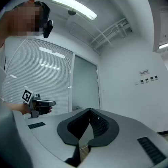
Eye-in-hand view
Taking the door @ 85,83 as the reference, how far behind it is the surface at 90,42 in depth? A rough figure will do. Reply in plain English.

The difference in camera distance, the surface at 90,42 minus the door @ 85,83, is 49 cm.

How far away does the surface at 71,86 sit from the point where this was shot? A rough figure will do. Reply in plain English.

From the viewpoint of this photo, the surface at 71,86 is 99 cm away.

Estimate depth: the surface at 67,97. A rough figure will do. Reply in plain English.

The distance between the lens and the surface at 67,97 is 88 cm.

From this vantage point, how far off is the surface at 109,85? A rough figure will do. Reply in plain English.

The distance from the camera to the surface at 109,85 is 141 cm.

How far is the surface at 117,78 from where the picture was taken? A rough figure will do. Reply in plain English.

Along the camera's viewing axis, the surface at 117,78 is 125 cm out.

